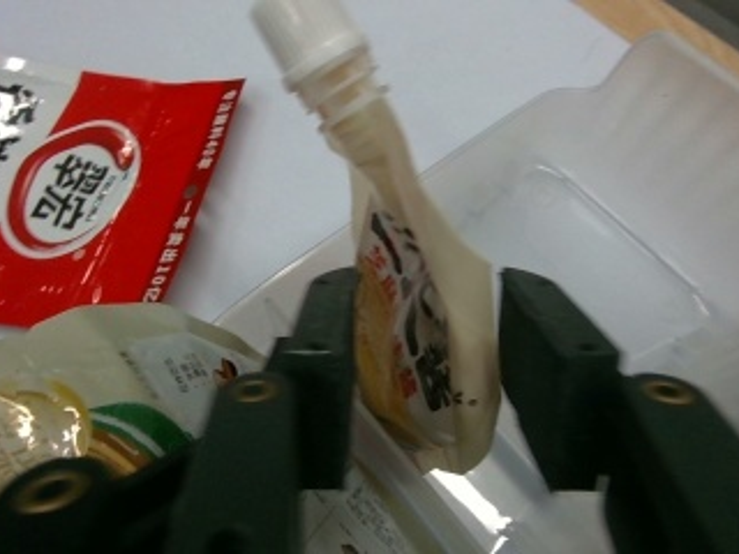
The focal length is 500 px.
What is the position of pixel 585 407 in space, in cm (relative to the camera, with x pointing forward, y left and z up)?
(7.1, -3.1, -1.9)

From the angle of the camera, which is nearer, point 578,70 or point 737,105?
point 737,105

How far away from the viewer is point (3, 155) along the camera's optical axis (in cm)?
26.4

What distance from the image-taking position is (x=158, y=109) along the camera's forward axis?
28.3cm

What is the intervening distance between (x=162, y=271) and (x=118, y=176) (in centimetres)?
7.3

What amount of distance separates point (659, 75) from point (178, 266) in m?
0.233

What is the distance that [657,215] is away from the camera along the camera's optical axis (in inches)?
9.79

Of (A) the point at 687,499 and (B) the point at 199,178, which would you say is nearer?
(A) the point at 687,499

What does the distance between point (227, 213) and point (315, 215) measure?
1.77 inches

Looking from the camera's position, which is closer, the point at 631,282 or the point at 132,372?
the point at 132,372

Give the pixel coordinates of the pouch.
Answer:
(421, 322)

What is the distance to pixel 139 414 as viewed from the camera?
94 mm

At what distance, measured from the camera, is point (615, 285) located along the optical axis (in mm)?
251

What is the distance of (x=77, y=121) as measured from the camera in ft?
0.923

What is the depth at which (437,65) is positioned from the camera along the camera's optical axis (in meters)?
0.311

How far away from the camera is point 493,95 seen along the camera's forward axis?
30.3cm

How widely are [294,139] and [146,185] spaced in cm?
8.2

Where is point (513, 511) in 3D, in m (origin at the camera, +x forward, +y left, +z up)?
(0.204, -0.060, -0.097)
